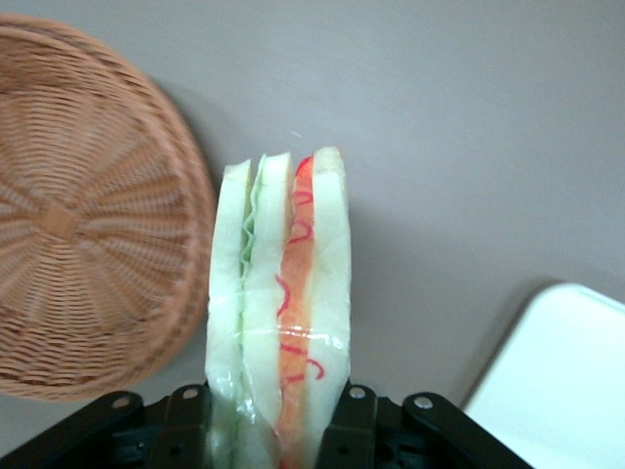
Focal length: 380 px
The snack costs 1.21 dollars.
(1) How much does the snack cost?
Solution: The snack costs 1.21 dollars.
(2) Which sits closer to the camera, the spot at 327,391 or the spot at 361,378, in this frame?
Solution: the spot at 327,391
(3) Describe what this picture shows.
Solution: A black gripper holds a wrapped sandwich over a grey surface, with a round brown wicker basket on the left and a white object with a rounded corner at the lower right.
(4) What is the true 3D distance from the basket at 87,209 to the sandwich at 280,313?
Solution: about 279 millimeters
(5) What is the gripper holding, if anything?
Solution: It is holding a wrapped sandwich between its jaws.
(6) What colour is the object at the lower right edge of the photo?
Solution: White
(7) The basket at 87,209 and the sandwich at 280,313: which one is nearer to the camera?
Solution: the sandwich
